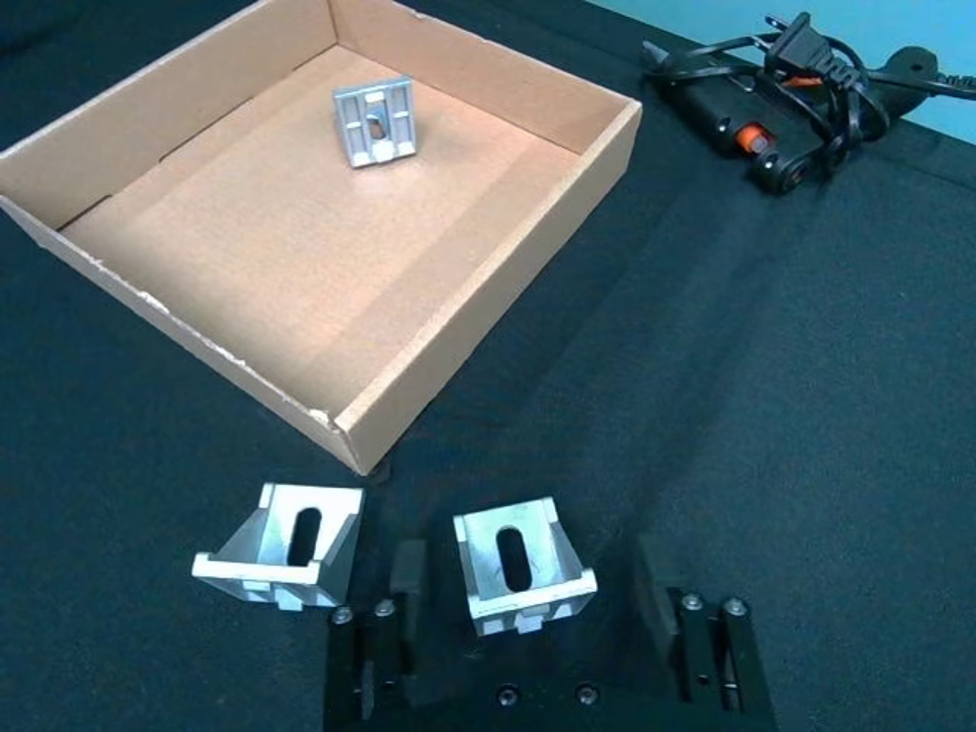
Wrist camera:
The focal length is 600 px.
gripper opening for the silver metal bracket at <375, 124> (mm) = 36
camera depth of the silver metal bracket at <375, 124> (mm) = 284
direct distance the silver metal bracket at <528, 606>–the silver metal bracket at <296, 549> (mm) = 85
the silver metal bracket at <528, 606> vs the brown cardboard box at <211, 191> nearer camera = silver metal bracket
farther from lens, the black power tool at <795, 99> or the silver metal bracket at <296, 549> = black power tool
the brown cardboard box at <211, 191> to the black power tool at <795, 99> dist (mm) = 287
